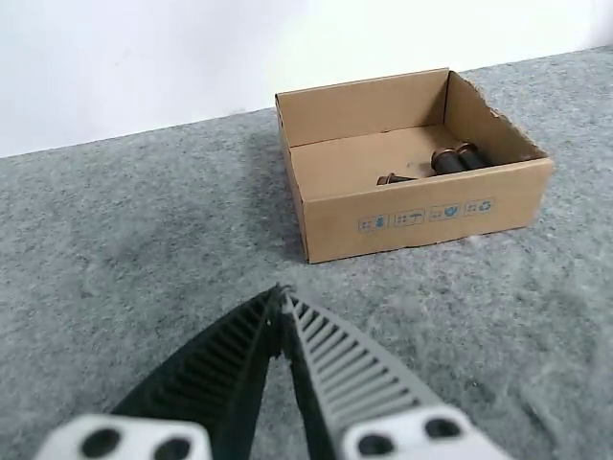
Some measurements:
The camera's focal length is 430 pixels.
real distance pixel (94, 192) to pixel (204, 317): 182 mm.
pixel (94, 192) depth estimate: 363 mm.
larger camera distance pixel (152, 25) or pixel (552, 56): Pixel (552, 56).
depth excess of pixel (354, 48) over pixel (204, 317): 184 mm.
